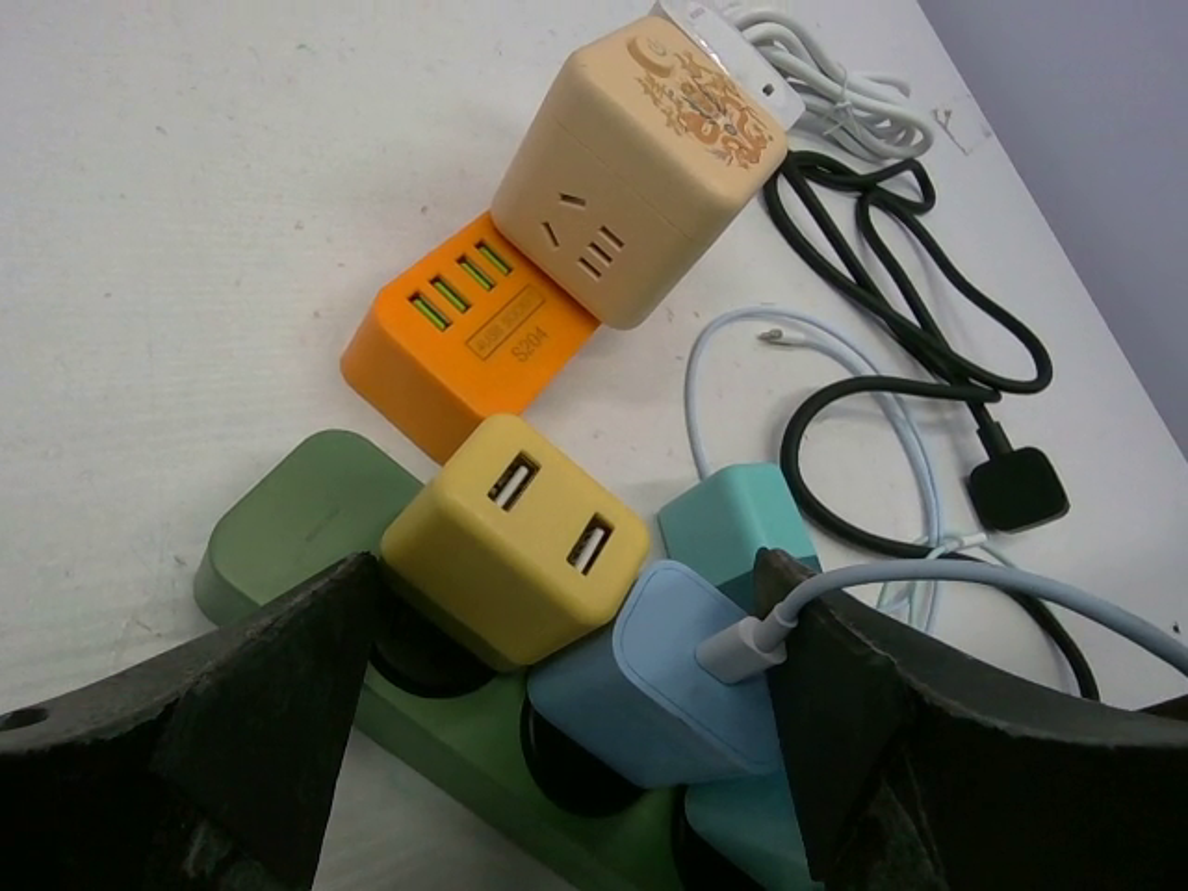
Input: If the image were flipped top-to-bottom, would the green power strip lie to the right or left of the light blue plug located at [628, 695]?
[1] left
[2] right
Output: [1] left
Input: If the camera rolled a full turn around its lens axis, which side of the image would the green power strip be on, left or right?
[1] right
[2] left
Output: [2] left
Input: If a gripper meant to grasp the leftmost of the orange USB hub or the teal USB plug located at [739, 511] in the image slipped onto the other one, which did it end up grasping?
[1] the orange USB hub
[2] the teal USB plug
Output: [2] the teal USB plug
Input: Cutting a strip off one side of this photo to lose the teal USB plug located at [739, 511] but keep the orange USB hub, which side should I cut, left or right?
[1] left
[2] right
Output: [2] right
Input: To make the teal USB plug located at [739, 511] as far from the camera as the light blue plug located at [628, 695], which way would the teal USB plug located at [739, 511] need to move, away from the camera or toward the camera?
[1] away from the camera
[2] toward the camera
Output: [2] toward the camera
